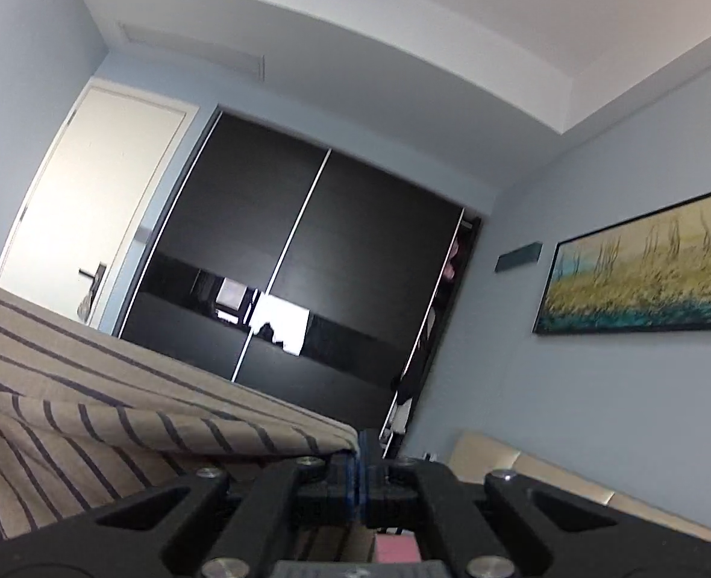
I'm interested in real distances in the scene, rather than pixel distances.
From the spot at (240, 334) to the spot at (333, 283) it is 0.58m.
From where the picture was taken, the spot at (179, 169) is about 2.38m away.
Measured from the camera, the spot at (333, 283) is 2.49m away.
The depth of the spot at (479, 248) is 2.62m.
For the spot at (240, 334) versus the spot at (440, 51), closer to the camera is the spot at (440, 51).
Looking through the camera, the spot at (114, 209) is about 2.28m away.
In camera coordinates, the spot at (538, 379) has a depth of 1.48m.
